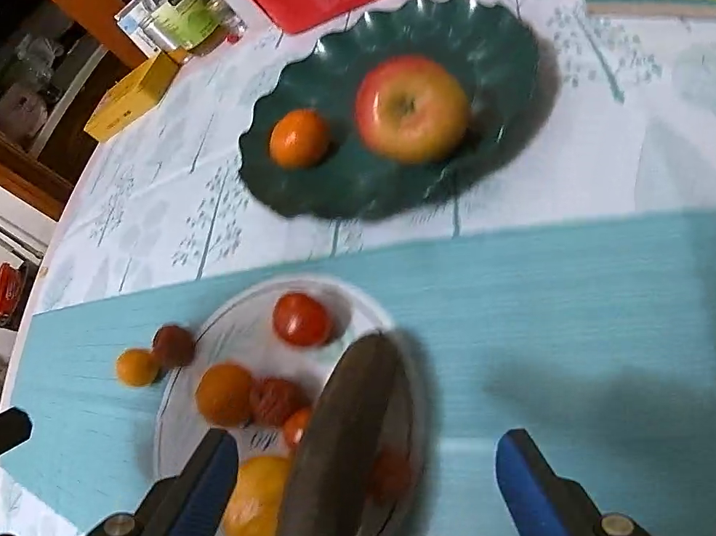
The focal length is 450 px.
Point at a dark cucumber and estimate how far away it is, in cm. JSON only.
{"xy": [322, 508], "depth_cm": 16.1}
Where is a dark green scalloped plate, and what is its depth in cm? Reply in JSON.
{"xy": [483, 45], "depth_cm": 28.1}
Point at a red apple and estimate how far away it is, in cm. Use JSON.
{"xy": [411, 107], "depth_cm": 22.2}
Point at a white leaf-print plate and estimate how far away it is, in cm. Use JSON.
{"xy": [238, 333], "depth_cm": 29.5}
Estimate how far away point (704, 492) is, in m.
0.14
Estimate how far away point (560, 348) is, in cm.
19.4
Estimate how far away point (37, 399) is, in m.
0.43
